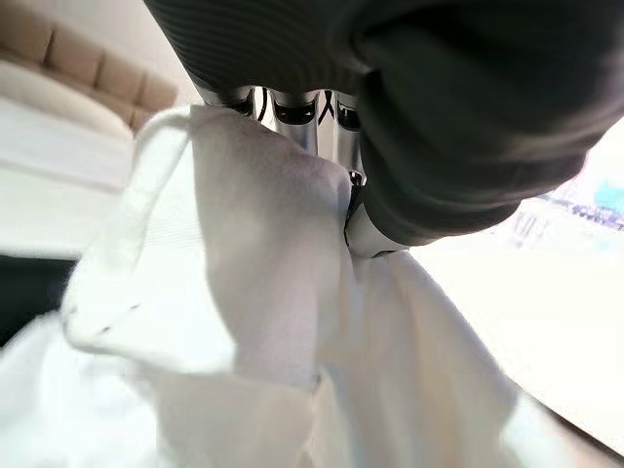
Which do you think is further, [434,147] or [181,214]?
[181,214]

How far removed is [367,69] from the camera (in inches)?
2.37

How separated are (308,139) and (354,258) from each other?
48mm

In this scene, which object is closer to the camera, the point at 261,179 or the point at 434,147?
the point at 434,147

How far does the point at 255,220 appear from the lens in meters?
0.094

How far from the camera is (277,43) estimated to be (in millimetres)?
62

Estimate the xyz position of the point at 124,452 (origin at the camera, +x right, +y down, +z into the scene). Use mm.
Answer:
(-94, 91, 142)

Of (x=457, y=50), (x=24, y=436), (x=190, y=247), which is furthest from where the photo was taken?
(x=24, y=436)

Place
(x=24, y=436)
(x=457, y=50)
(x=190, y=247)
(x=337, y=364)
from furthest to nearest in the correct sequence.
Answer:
(x=24, y=436) > (x=337, y=364) > (x=190, y=247) > (x=457, y=50)

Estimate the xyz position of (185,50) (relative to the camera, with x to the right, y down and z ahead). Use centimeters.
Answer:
(-3.2, -4.7, 7.0)

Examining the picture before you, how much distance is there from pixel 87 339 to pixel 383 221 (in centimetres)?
9.3

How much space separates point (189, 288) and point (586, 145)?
0.313 ft

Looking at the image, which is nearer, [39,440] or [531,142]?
[531,142]

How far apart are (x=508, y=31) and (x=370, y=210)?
49 millimetres

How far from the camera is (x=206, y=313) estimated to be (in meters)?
0.089

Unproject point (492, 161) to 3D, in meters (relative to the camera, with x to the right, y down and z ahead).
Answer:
(0.029, -0.017, 0.054)

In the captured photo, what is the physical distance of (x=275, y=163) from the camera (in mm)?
101

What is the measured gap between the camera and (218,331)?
0.090 meters

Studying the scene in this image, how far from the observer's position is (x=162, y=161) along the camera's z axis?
0.291 ft

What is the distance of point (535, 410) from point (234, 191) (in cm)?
16.8

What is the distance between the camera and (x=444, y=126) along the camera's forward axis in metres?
0.052

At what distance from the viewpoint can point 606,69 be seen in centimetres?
4.0

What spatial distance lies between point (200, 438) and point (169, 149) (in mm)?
116
